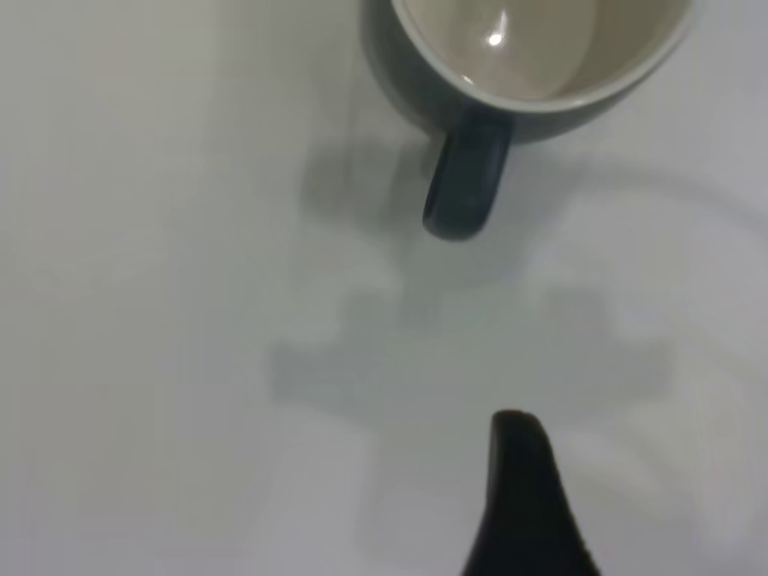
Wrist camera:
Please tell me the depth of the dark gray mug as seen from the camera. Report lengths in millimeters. About 286 millimetres from the camera.
